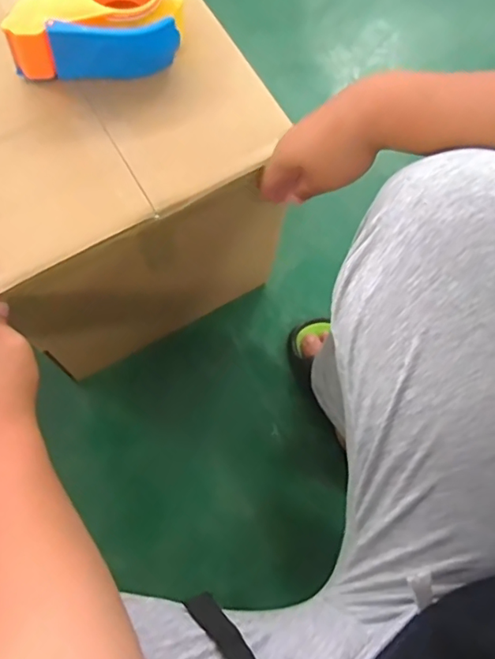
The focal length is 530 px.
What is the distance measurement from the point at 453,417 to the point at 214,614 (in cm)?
22.8

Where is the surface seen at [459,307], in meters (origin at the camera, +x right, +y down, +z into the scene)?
(0.131, -0.014, 0.334)

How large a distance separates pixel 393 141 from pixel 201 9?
0.281 m

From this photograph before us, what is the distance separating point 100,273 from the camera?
20.14 inches

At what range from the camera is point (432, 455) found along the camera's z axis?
1.202 ft

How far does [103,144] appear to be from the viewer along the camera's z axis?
49.0 cm

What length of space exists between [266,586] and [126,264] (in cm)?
45.3

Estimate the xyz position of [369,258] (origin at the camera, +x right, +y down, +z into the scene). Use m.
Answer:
(0.085, -0.050, 0.373)

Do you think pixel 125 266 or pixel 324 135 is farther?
pixel 125 266

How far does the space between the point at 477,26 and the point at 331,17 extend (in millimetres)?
277

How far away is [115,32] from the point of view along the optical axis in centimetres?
45.9

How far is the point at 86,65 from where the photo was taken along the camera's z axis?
49.0cm

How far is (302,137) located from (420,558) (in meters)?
0.333

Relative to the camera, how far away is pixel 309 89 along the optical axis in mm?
947

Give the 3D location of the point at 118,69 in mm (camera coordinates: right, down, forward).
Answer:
(-126, -254, 501)

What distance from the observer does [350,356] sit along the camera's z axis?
0.401m

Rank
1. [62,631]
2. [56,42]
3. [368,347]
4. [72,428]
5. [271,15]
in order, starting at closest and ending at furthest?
[62,631], [368,347], [56,42], [72,428], [271,15]

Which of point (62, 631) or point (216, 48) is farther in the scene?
point (216, 48)

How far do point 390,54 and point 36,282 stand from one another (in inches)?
33.12

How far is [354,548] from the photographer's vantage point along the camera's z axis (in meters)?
0.447

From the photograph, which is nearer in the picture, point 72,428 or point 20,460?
point 20,460

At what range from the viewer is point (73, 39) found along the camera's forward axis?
459mm

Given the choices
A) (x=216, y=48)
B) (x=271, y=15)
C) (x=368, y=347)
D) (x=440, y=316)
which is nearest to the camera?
(x=440, y=316)
